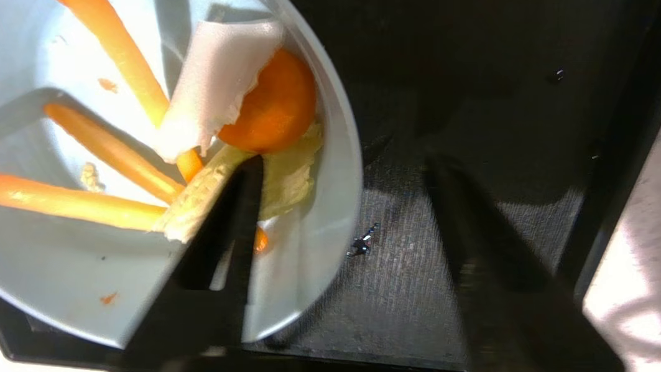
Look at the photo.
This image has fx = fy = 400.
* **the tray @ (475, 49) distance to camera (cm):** 12
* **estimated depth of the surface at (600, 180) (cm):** 14
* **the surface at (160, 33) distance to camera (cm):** 11
